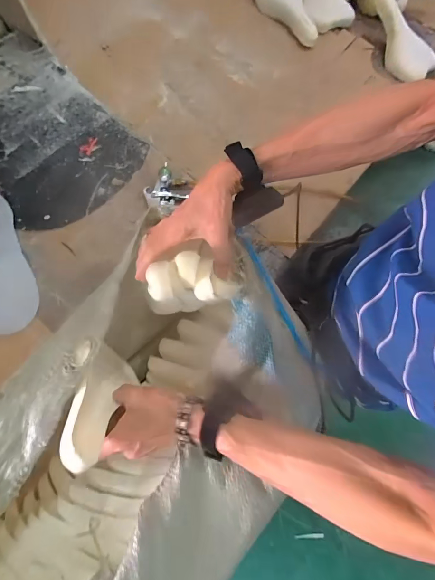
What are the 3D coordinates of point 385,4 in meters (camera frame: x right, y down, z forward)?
(0.444, -0.765, 0.841)

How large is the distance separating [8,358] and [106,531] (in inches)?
12.28

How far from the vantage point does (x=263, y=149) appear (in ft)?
1.277

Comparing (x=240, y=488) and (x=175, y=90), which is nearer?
(x=240, y=488)

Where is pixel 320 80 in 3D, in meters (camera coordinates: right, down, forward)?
(0.265, -0.555, 0.832)

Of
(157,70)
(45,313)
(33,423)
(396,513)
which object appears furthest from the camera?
(157,70)

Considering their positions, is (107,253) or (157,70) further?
(157,70)

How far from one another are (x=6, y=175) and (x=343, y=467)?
789 millimetres

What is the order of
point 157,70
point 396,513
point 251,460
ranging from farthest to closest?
point 157,70, point 251,460, point 396,513

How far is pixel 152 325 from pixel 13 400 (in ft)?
0.811

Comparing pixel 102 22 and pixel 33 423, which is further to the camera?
pixel 102 22

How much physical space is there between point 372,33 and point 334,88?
0.275m

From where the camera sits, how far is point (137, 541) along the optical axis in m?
0.389

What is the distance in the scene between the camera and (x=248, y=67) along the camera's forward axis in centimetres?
80.6

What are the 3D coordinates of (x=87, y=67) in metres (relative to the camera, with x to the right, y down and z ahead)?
(-0.319, -0.546, 0.734)

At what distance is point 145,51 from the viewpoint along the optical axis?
0.787 metres

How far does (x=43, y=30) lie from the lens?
2.182 feet

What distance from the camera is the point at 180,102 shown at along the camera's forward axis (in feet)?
2.496

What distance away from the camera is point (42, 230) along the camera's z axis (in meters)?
0.658

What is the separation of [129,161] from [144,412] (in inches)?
21.92

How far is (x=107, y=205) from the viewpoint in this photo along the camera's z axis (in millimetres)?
697

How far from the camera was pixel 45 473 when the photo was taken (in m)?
0.540

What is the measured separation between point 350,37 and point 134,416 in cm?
107.5
